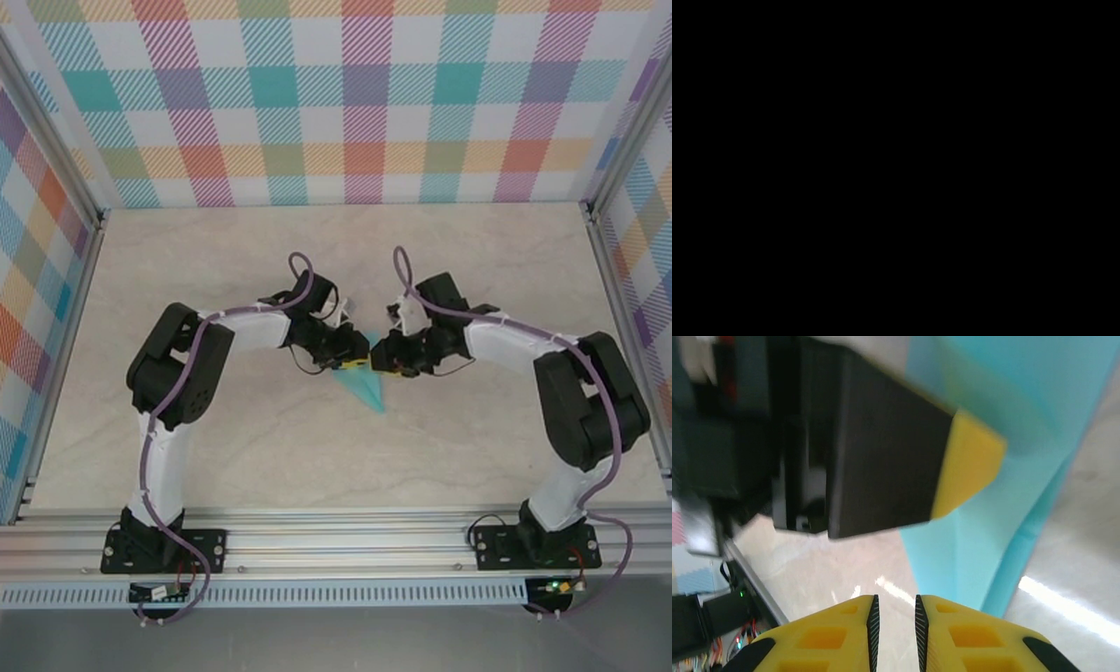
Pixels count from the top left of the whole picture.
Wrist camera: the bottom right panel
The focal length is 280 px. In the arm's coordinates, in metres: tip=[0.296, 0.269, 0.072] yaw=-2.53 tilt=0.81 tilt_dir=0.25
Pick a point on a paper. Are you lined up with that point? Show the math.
Paper: pixel (987, 546)
Spot straight below the gripper: (985, 556)
Gap right in the picture ≈ 0.000 m
Gap up in the picture ≈ 0.006 m
Picture right, in the arm's axes = (cos(yaw), sin(yaw)) = (cos(-2.53), sin(-2.53)) = (-0.819, -0.574)
Picture up, in the arm's axes = (-sin(yaw), cos(yaw)) = (0.574, -0.819)
Move = gap right × picture right + gap up × picture up = 0.000 × (-0.819, -0.574) + 0.006 × (0.574, -0.819) = (0.003, -0.005) m
New position = tip + move = (0.296, 0.269) + (0.003, -0.005) = (0.299, 0.264) m
Distance to move = √(0.003² + (-0.005)²) = 0.006 m
Lined up (within 0.02 m)? 0.006 < 0.02, so yes
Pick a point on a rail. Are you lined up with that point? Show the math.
Rail: pixel (757, 582)
Spot straight below the gripper: (985, 556)
Gap right in the picture ≈ -0.368 m
Gap up in the picture ≈ -0.144 m
Picture right, in the arm's axes = (cos(yaw), sin(yaw)) = (cos(-2.53), sin(-2.53)) = (-0.819, -0.574)
Picture up, in the arm's axes = (-sin(yaw), cos(yaw)) = (0.574, -0.819)
Move = gap right × picture right + gap up × picture up = -0.368 × (-0.819, -0.574) + (-0.144) × (0.574, -0.819) = (0.219, 0.329) m
New position = tip + move = (0.296, 0.269) + (0.219, 0.329) = (0.515, 0.598) m
Distance to move = √(0.219² + 0.329²) = 0.395 m
Lined up (within 0.02 m)? 0.395 ≥ 0.02, so no
